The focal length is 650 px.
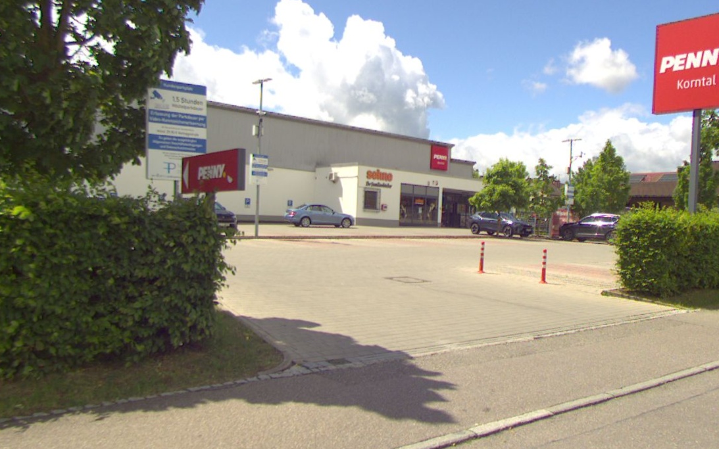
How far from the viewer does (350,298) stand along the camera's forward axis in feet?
34.9

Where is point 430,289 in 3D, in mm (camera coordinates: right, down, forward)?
(1336, 1170, 12131)

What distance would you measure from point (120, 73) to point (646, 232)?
33.2 ft

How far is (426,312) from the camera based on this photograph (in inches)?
387

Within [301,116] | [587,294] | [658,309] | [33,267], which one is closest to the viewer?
[33,267]

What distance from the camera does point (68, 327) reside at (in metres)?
5.88

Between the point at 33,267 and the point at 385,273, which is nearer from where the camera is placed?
the point at 33,267

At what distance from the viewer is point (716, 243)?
548 inches

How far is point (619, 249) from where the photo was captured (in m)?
13.2

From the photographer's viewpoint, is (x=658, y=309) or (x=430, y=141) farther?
(x=430, y=141)

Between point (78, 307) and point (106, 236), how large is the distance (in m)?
0.67

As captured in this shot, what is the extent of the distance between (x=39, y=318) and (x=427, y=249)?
17701 mm

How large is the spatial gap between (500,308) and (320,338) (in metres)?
4.01

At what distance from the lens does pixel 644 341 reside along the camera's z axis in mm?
8790

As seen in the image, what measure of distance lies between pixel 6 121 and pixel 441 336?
5476mm

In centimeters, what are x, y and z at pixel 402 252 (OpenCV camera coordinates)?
(143, 87, 2104)

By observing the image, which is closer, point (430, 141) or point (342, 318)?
point (342, 318)

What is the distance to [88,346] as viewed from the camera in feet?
20.1

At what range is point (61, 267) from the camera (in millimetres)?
5774

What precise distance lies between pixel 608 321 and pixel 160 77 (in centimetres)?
732

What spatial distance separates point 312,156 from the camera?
49.7 m

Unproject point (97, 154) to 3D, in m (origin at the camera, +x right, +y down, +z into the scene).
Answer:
(-3.15, -0.81, 7.99)

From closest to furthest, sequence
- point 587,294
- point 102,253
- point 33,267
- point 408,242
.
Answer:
point 33,267
point 102,253
point 587,294
point 408,242
